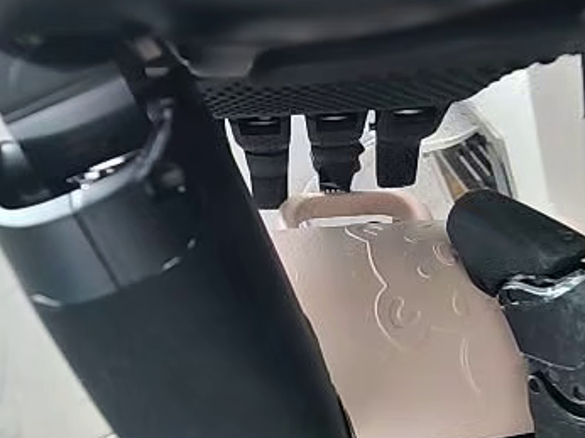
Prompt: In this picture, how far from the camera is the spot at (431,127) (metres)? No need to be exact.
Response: Around 0.13 metres

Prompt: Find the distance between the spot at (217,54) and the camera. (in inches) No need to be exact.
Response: Around 2 inches

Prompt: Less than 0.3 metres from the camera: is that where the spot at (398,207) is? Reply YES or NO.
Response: YES

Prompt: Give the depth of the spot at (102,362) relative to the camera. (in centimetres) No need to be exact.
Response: Around 6 centimetres

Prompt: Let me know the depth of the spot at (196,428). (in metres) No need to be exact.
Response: Around 0.07 metres

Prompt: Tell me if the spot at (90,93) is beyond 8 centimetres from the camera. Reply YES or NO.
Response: NO

